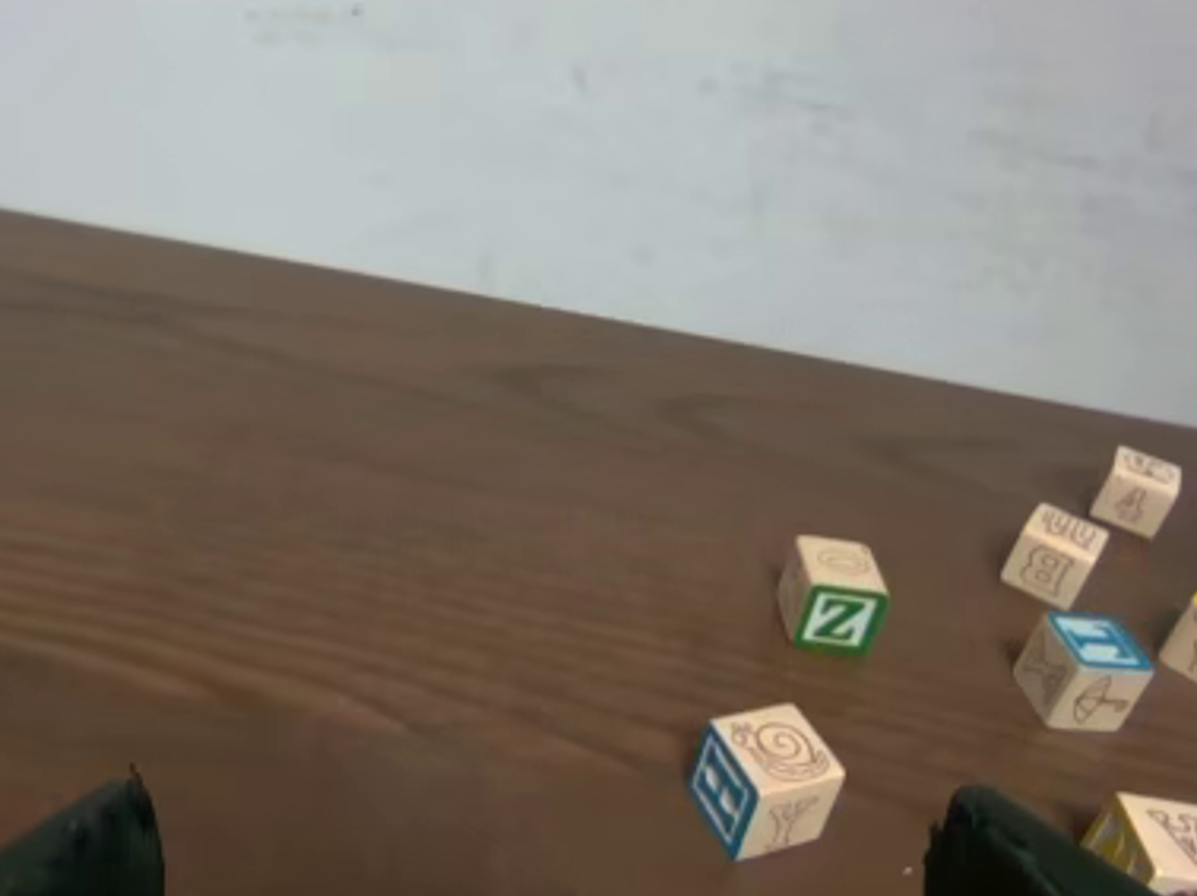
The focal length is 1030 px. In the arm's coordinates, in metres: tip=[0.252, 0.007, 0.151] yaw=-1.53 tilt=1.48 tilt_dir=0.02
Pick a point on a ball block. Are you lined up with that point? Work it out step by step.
Ball block: at (1059, 549)
Going straight down, the gripper lands: below the image
Error right in the image ≈ 0.237 m
Error up in the image ≈ 0.280 m
Image right, in the arm's axes = (cos(yaw), sin(yaw)) = (cos(-1.53), sin(-1.53)) = (0.041, -0.999)
Image up, in the arm's axes = (-sin(yaw), cos(yaw)) = (0.999, 0.041)
Move = error right · image right + error up · image up = 0.237 · (0.041, -0.999) + 0.280 · (0.999, 0.041) = (0.289, -0.225) m
New position = tip + move = (0.252, 0.007) + (0.289, -0.225) = (0.541, -0.218) m
Distance to move = √(0.289² + (-0.225)²) = 0.366 m
Lined up (within 0.02 m)? 0.366 ≥ 0.02, so no
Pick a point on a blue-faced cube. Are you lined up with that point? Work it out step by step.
Blue-faced cube: at (1081, 672)
Going straight down, the gripper lands: below the image
Error right in the image ≈ 0.208 m
Error up in the image ≈ 0.200 m
Image right, in the arm's axes = (cos(yaw), sin(yaw)) = (cos(-1.53), sin(-1.53)) = (0.041, -0.999)
Image up, in the arm's axes = (-sin(yaw), cos(yaw)) = (0.999, 0.041)
Move = error right · image right + error up · image up = 0.208 · (0.041, -0.999) + 0.200 · (0.999, 0.041) = (0.208, -0.200) m
New position = tip + move = (0.252, 0.007) + (0.208, -0.200) = (0.460, -0.193) m
Distance to move = √(0.208² + (-0.200)²) = 0.289 m
Lined up (within 0.02 m)? 0.289 ≥ 0.02, so no
